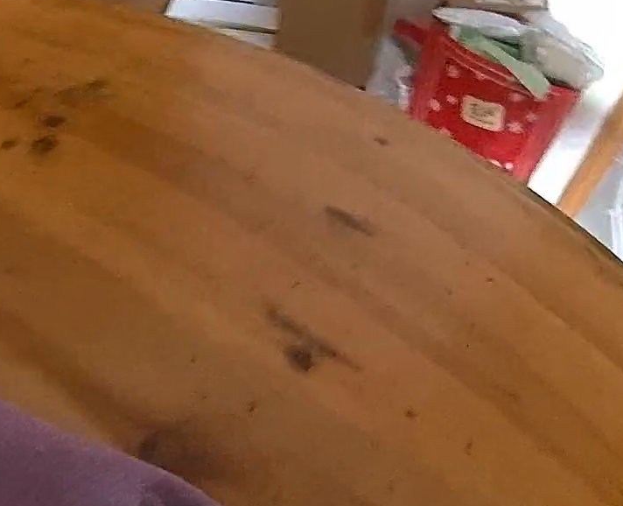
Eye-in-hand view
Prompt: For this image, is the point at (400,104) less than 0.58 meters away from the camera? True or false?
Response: false

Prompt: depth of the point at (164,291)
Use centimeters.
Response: 17.1 centimeters

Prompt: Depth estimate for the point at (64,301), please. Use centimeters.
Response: 15.8 centimeters

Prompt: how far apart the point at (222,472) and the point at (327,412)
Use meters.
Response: 0.038 meters

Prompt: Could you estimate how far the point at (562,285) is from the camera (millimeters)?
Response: 236 millimeters

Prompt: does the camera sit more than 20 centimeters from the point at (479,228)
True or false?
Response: true

